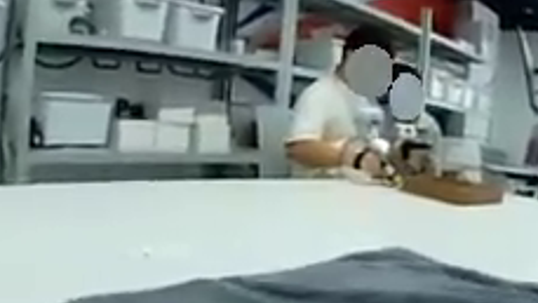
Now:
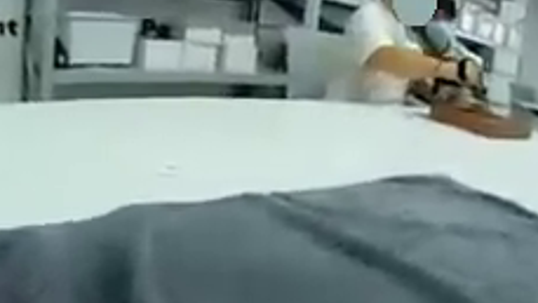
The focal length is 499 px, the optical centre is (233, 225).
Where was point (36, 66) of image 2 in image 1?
[11, 146]
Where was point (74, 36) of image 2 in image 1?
[49, 116]
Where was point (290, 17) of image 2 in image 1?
[261, 94]
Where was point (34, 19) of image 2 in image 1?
[9, 98]
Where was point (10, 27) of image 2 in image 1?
out of view
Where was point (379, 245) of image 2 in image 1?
out of view
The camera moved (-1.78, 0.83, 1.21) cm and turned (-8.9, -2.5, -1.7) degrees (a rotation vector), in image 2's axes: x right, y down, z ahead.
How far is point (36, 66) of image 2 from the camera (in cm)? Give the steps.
Match in image 1: (11, 146)
Lens distortion: too large to triangulate
Estimated depth ≈ 235.3 cm
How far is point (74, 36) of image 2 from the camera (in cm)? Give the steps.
Match in image 1: (49, 116)
Lens distortion: too large to triangulate
Estimated depth ≈ 227.2 cm
